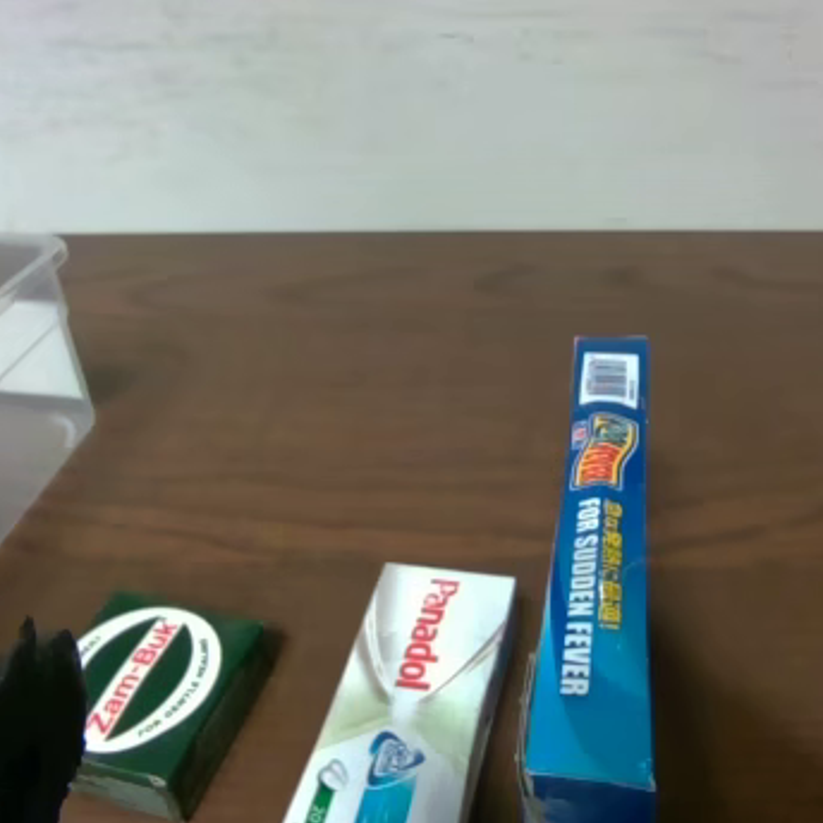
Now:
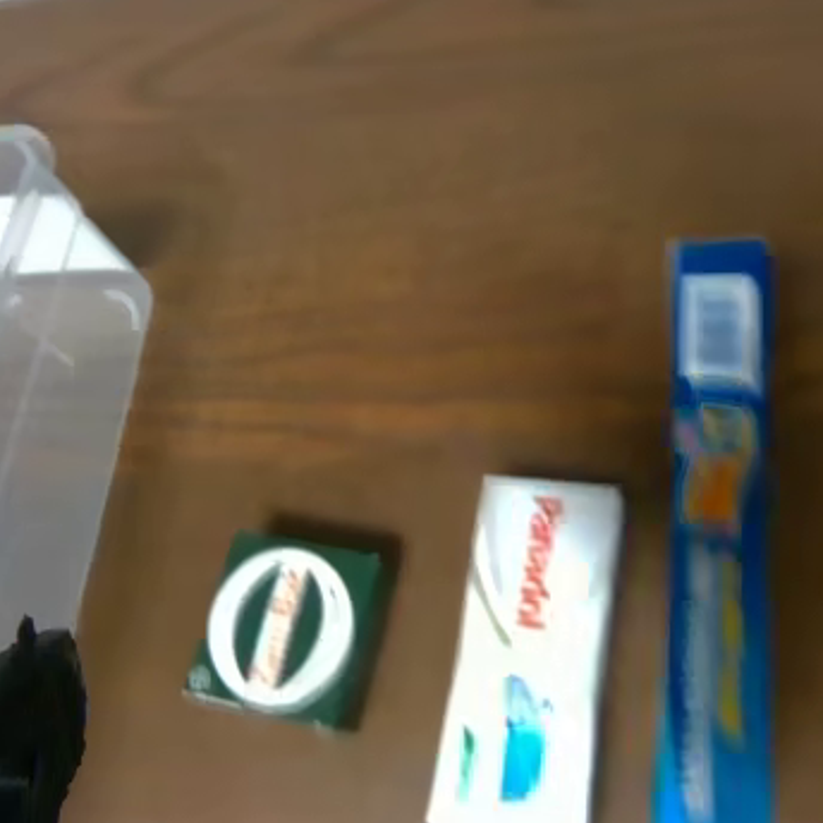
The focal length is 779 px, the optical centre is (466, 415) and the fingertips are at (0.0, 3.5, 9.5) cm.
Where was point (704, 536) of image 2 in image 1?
[589, 491]
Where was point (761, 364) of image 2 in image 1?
[642, 402]
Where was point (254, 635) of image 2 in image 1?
[105, 681]
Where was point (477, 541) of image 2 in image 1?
[368, 616]
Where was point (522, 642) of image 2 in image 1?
[402, 701]
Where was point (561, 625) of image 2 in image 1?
[445, 686]
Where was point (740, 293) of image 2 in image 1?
[627, 362]
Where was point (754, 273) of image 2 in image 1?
[639, 354]
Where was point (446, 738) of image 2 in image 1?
[295, 801]
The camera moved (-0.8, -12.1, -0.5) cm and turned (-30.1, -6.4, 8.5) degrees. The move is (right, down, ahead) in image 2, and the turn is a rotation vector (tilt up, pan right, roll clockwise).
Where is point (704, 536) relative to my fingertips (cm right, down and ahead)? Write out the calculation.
Match in image 1: (589, 491)
Lens distortion: small
With the camera's turn undone = (589, 491) rotated by (30.1, 6.4, -8.5) degrees = (677, 27)
Shift in y = 27 − 536 = -509 px
Pixels from centre = 27 − 415 = -388 px
Depth = (focal length × move down − pixels from centre × move ahead) / shift = (779 × (-12.1) − (-388) × (-0.5)) / (-509) = (-9425.9 − 194) / (-509) = -9619.9 / (-509) = 18.9 cm
Right of the camera = (x − centre x) × depth / focal length = (704 − 466) × 18.9 / 779 = 5.8 cm
Down from the camera = (y − centre y) × depth / focal length = (536 − 415) × 18.9 / 779 = 2.9 cm
From the fingertips = (right, down, depth) − fingertips = (5.8, 2.9, 18.9) − (0.0, 3.5, 9.5) = (5.8, -0.6, 9.4) cm
Between the fingers? no
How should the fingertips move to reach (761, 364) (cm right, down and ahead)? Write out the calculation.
Match in image 1: (642, 402)
Lens distortion: small
With the camera's turn undone = (642, 402) rotated by (30.1, 6.4, -8.5) degrees = (739, -105)
Shift in y = -105 − 364 = -469 px
Pixels from centre = -105 − 415 = -520 px
Depth = (focal length × move down − pixels from centre × move ahead) / shift = (779 × (-12.1) − (-520) × (-0.5)) / (-469) = (-9425.9 − 260) / (-469) = -9685.9 / (-469) = 20.7 cm
Right of the camera = (x − centre x) × depth / focal length = (761 − 466) × 20.7 / 779 = 7.8 cm
Down from the camera = (y − centre y) × depth / focal length = (364 − 415) × 20.7 / 779 = -1.4 cm
From the fingertips = (right, down, depth) − fingertips = (7.8, -1.4, 20.7) − (0.0, 3.5, 9.5) = (7.8, -4.9, 11.2) cm
Between the fingers? no
